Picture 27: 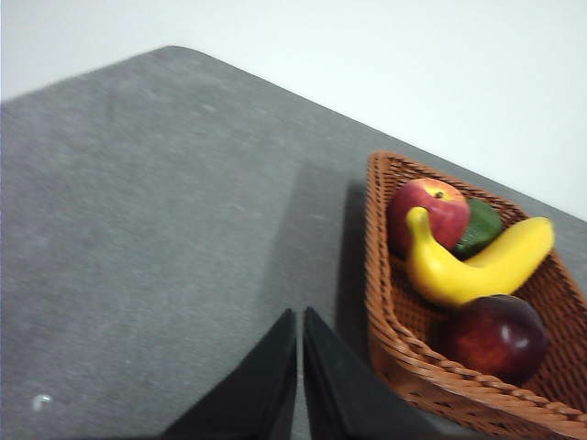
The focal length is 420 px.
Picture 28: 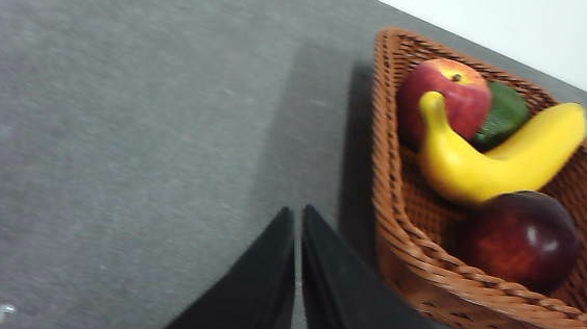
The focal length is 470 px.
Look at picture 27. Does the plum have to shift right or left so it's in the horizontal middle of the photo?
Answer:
left
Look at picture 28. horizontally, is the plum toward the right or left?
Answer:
right
